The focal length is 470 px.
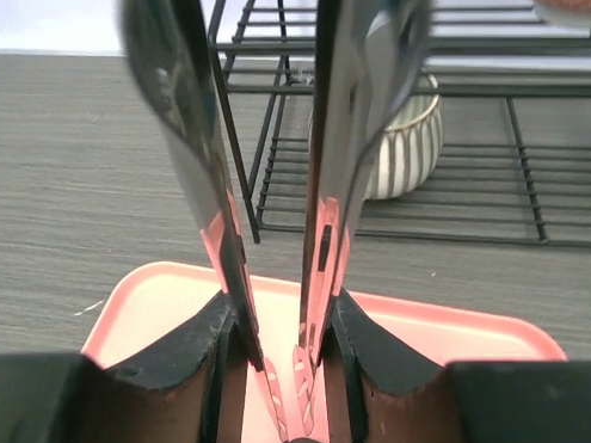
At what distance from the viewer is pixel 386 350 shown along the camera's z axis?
0.084 meters

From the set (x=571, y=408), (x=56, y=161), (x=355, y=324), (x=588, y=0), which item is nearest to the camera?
(x=571, y=408)

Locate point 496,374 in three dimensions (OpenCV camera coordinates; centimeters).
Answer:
(1.6, 1.2, 3.6)

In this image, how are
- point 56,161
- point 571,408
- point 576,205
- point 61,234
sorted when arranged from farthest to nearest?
point 56,161, point 61,234, point 576,205, point 571,408

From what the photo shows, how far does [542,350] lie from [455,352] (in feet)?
0.177

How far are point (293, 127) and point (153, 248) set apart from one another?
176mm

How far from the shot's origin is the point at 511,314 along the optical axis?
12.27 inches

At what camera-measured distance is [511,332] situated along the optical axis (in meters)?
0.298

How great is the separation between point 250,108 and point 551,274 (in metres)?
0.312

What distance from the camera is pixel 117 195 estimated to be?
41.5 cm

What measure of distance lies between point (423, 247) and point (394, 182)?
5.9 cm

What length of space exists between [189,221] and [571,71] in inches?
15.51

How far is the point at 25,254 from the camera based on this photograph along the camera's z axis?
0.379 m

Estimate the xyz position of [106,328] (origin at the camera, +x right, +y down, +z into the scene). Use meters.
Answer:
(-0.132, 0.075, 0.324)

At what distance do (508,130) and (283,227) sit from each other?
22.3 centimetres

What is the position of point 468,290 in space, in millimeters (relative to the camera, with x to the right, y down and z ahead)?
(121, 49, 326)

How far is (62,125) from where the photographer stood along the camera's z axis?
48.5cm

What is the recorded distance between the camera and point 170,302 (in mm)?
336

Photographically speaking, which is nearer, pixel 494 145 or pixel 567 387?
pixel 567 387

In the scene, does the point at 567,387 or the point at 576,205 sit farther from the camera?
the point at 576,205

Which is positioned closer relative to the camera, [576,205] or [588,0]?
[588,0]

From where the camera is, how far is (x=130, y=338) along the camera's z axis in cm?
32.0

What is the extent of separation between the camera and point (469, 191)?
0.378m
